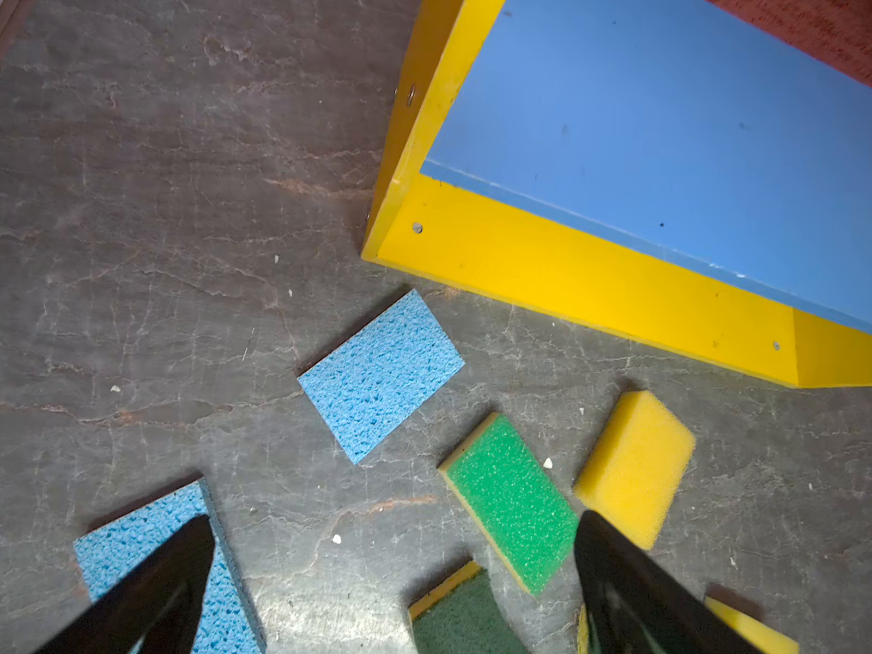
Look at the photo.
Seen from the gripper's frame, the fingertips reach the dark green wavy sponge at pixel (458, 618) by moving 5 centimetres right, 21 centimetres down and 8 centimetres forward.
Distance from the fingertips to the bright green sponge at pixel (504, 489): 23 centimetres.
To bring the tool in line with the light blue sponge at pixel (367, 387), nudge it left.
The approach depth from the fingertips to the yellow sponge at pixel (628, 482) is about 16 centimetres.
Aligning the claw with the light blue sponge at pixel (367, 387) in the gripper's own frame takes 2 centimetres left and 8 centimetres down.
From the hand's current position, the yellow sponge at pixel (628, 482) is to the right.
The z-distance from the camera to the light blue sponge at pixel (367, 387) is 29 centimetres.
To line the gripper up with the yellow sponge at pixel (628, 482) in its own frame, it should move 20 centimetres right and 17 centimetres down.
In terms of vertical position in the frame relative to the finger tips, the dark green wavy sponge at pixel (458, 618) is further down.
